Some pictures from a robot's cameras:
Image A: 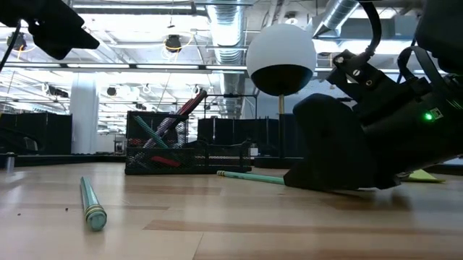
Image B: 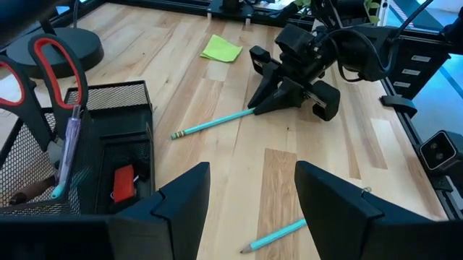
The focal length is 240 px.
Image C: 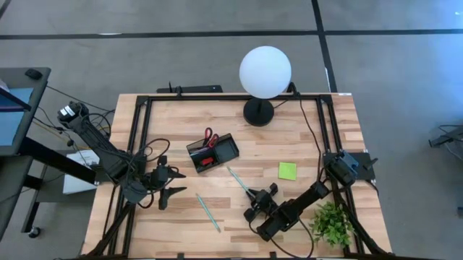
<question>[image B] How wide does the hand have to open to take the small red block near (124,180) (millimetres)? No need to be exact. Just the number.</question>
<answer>22</answer>
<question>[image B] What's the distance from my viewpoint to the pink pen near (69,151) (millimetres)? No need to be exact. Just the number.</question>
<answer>194</answer>
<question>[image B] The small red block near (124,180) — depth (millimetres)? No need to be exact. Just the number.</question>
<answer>266</answer>
